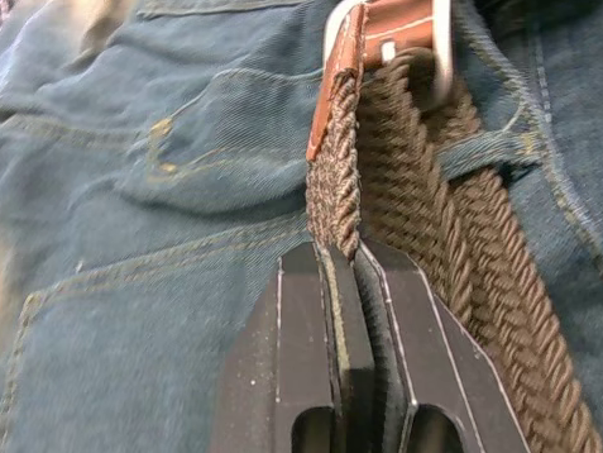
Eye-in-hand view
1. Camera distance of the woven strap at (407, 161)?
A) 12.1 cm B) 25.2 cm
A
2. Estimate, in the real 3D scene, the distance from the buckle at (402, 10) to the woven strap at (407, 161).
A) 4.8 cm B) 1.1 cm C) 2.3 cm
A
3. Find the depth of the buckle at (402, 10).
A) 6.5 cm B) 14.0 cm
B
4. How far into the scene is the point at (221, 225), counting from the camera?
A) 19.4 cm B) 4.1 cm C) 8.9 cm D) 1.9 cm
A
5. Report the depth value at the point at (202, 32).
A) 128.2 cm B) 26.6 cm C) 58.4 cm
B
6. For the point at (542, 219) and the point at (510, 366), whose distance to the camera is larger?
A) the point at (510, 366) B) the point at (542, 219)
B
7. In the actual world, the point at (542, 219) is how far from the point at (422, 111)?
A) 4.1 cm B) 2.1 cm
A
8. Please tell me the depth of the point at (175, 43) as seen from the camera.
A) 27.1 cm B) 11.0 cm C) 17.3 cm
A
